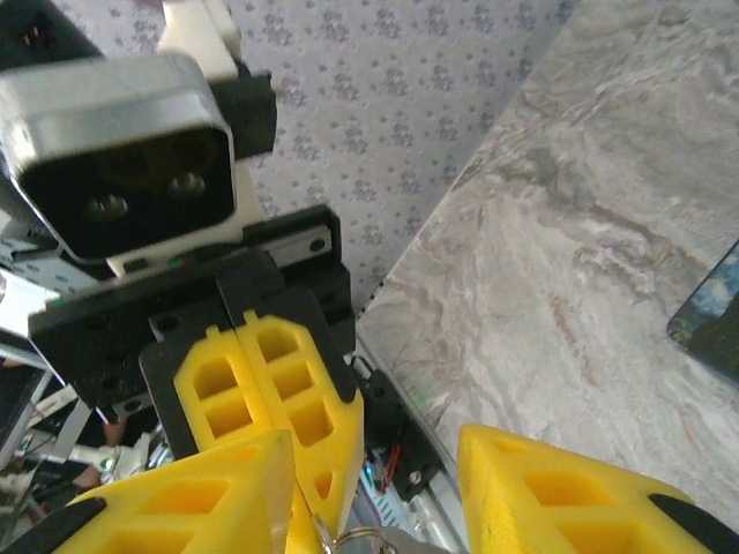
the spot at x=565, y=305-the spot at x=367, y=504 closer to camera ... The spot at x=565, y=305
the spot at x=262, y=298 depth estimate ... 5.4 in
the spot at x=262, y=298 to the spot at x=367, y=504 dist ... 20.8 in
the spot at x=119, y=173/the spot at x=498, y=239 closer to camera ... The spot at x=119, y=173
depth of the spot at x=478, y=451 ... 3.1 in
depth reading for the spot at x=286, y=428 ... 4.7 in
